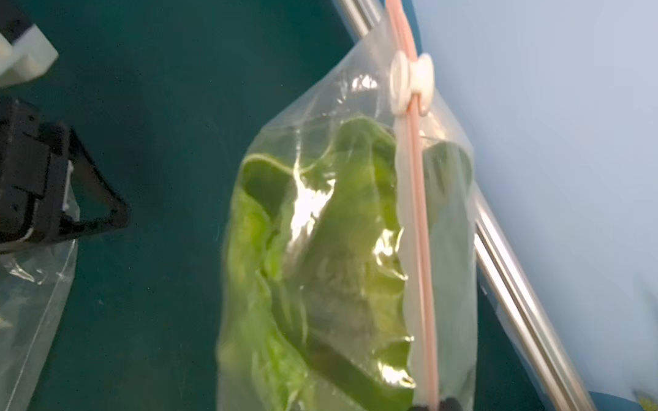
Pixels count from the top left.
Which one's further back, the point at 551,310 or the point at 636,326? The point at 551,310.
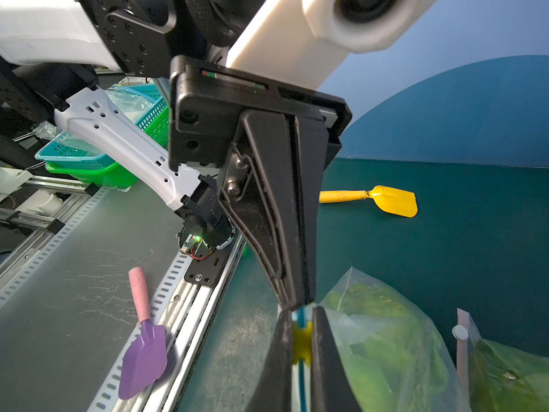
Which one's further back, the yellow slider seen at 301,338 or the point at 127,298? The point at 127,298.
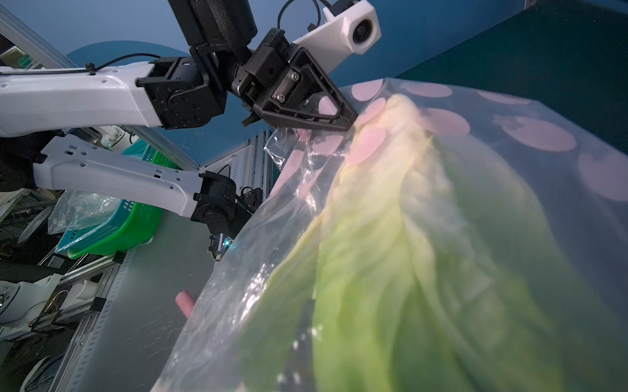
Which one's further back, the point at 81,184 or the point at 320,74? The point at 81,184.
